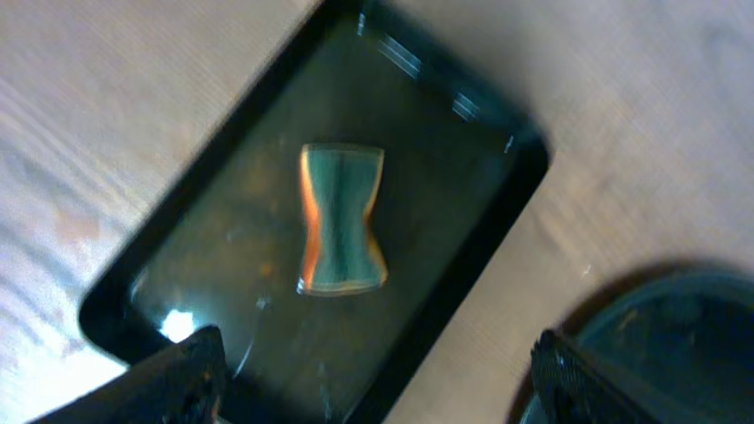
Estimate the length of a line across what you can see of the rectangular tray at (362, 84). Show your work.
True span ≈ 26.1 cm
Opposite edges: (228, 364), (463, 69)
Span in the image = √((463 − 228)² + (364 − 69)²) = 377 px
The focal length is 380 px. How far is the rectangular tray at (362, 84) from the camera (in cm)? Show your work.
Depth = focal length × true span ÷ span in the image = 380 × 26.1 ÷ 377 = 26.3 cm
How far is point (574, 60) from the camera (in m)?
0.316
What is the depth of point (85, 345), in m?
0.247
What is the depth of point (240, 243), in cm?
26.3
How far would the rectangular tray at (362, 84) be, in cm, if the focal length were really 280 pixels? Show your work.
Depth = focal length × true span ÷ span in the image = 280 × 26.1 ÷ 377 = 19.4 cm
